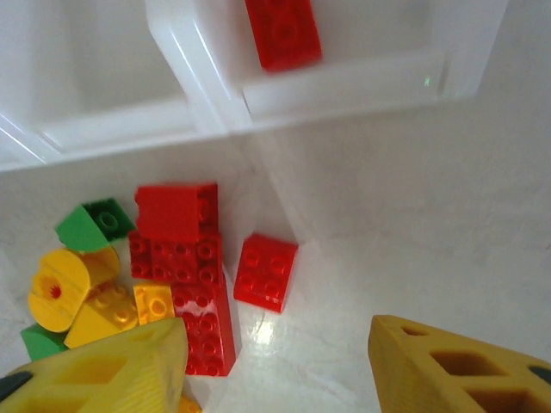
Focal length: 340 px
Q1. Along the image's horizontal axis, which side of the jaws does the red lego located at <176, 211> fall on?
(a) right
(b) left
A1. (b)

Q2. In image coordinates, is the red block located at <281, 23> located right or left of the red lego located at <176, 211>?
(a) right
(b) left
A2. (a)

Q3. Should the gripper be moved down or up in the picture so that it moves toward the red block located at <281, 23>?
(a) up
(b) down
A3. (a)

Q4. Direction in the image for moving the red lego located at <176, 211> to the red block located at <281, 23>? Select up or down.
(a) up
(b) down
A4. (a)

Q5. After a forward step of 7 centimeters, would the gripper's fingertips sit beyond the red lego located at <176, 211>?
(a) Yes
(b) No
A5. (b)

